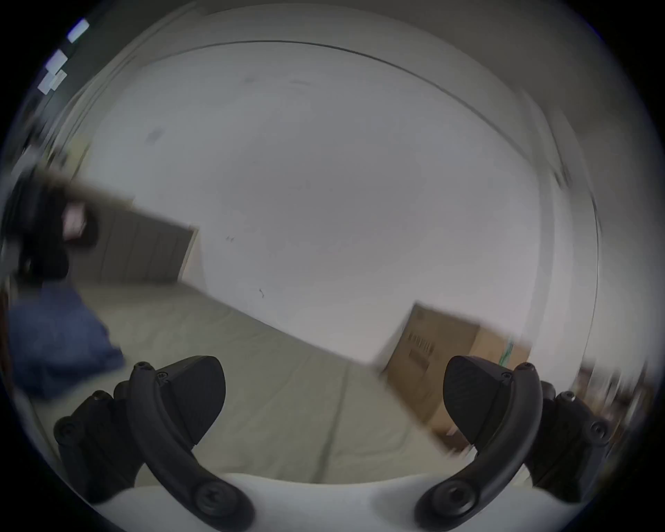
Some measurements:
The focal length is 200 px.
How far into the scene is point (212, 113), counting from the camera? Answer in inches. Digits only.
43.5

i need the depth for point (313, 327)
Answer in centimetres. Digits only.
113.7

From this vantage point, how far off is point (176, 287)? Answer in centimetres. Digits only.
87.9

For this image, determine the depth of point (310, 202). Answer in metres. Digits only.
1.160

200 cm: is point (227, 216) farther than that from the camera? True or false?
False.

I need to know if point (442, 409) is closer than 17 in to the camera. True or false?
False.

